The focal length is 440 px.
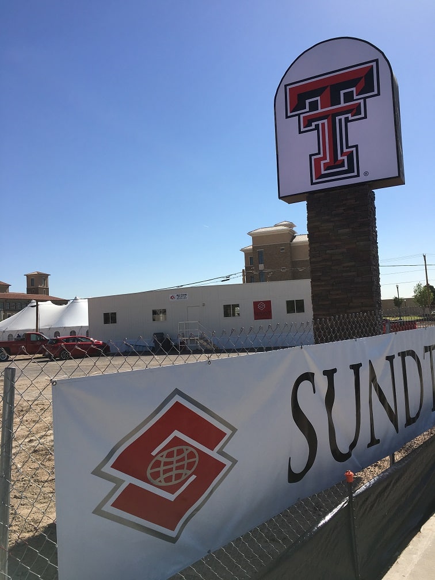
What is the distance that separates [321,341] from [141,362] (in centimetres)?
1466

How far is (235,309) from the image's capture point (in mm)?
31578

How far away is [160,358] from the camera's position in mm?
24938

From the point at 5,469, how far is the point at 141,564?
904mm

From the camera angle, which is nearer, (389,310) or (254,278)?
(389,310)

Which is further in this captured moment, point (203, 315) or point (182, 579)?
point (203, 315)

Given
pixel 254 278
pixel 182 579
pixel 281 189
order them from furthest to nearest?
pixel 254 278 > pixel 281 189 > pixel 182 579

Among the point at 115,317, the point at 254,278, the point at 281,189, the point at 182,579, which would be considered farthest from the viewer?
the point at 254,278

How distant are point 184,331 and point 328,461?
91.6 ft

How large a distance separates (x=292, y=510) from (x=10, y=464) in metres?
3.49

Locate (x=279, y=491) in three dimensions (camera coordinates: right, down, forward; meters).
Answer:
(0.48, 1.56, 3.42)

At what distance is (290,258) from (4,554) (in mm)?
52128

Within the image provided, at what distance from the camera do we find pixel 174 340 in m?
32.3

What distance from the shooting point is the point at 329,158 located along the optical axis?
8.84 m

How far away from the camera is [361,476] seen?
5641 millimetres

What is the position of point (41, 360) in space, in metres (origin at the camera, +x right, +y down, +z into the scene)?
(-9.86, 3.94, 24.70)

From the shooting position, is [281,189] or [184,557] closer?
[184,557]

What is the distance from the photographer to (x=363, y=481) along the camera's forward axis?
5531mm

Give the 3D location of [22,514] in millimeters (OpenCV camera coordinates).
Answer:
(-2077, 2390, 4711)

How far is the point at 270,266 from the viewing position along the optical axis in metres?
53.5

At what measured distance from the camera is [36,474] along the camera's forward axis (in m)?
5.74

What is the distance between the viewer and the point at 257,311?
101 ft

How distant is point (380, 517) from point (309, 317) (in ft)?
87.6
